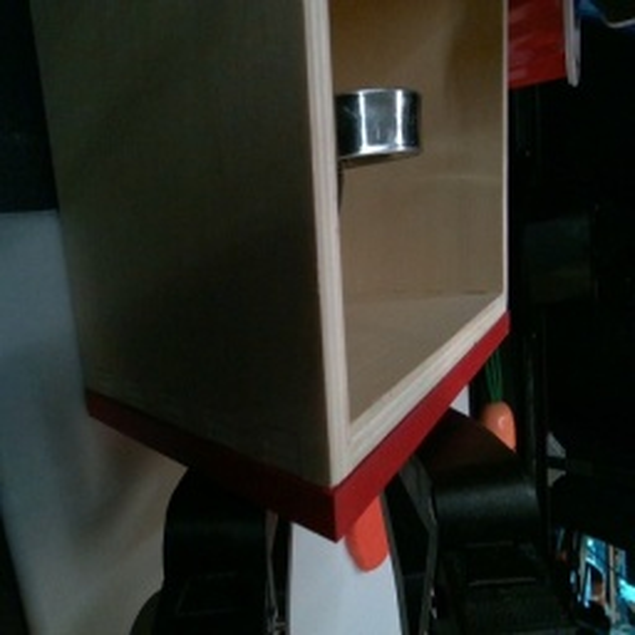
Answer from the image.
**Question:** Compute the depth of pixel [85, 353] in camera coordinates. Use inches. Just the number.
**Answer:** 3.8

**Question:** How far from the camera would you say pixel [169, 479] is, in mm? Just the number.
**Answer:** 119

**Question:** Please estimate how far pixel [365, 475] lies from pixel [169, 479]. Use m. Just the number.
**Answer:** 0.078

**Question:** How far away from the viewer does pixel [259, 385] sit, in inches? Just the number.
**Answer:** 2.5

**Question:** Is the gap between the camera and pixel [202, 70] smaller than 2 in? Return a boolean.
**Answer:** False

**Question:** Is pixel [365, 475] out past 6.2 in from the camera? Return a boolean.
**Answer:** False

